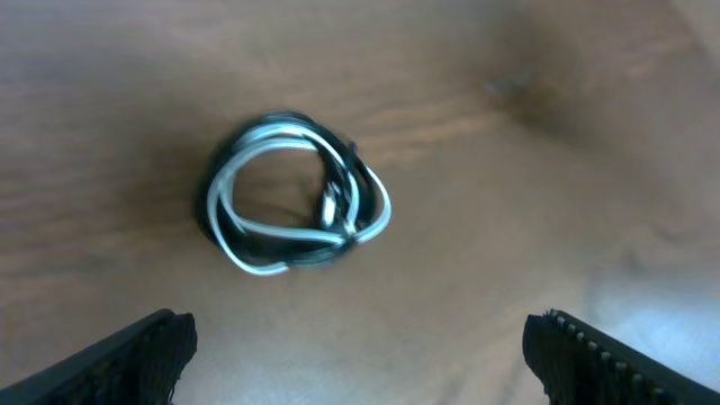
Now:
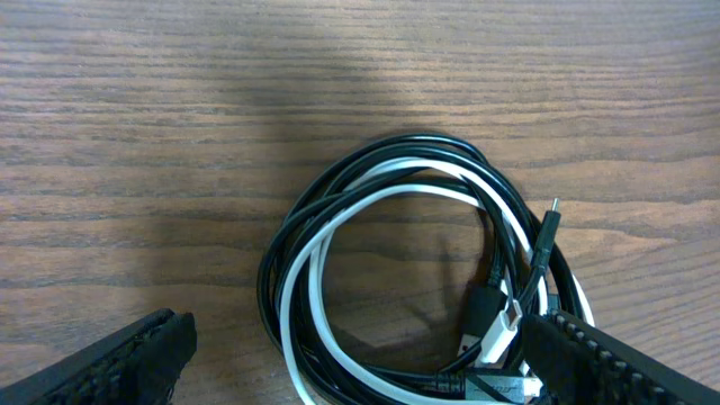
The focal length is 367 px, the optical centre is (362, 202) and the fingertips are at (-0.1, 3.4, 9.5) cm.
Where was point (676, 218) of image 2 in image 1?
[437, 135]
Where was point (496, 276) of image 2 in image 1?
[329, 183]
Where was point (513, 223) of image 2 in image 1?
[333, 153]
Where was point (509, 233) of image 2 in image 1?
[332, 159]
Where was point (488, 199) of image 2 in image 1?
[318, 144]
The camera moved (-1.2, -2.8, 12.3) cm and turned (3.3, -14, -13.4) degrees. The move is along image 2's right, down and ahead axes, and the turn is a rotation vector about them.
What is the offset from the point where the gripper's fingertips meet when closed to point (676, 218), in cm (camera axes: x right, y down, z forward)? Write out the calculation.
Match in image 1: (437, 135)
Lens distortion: small
Corrected for the turn = (437, 135) rotated by (-3.3, 14, 13.4) degrees = (548, 183)
Disparity in x = 548 − 676 = -128 px
Pixels from centre = 548 − 362 = 186 px
Depth = (focal length × move right − pixels from centre × move ahead) / disparity = (367 × (-1.2) − 186 × 12.3) / (-128) = (-440.4 − 2287.8) / (-128) = -2728.2 / (-128) = 21.3 cm
Right of the camera ≈ 18.5 cm
Down from the camera ≈ 0.9 cm
Offset = (right, down, depth) − fingertips = (18.5, 0.9, 21.3) − (-0.1, 3.4, 9.5) = (18.6, -2.5, 11.8) cm
Would the fingertips close on that exact spot? no
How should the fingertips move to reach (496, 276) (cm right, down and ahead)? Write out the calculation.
Match in image 1: (329, 183)
Lens distortion: small
Corrected for the turn = (329, 183) rotated by (-3.3, 14, 13.4) degrees = (421, 207)
Disparity in x = 421 − 496 = -75 px
Pixels from centre = 421 − 362 = 59 px
Depth = (focal length × move right − pixels from centre × move ahead) / disparity = (367 × (-1.2) − 59 × 12.3) / (-75) = (-440.4 − 725.7) / (-75) = -1166.1 / (-75) = 15.5 cm
Right of the camera = (x − centre x) × depth / focal length = (496 − 362) × 15.5 / 367 = 5.7 cm
Down from the camera = (y − centre y) × depth / focal length = (276 − 202) × 15.5 / 367 = 3.1 cm
Offset = (right, down, depth) − fingertips = (5.7, 3.1, 15.5) − (-0.1, 3.4, 9.5) = (5.8, -0.3, 6.0) cm
Would the fingertips close on that exact spot? no
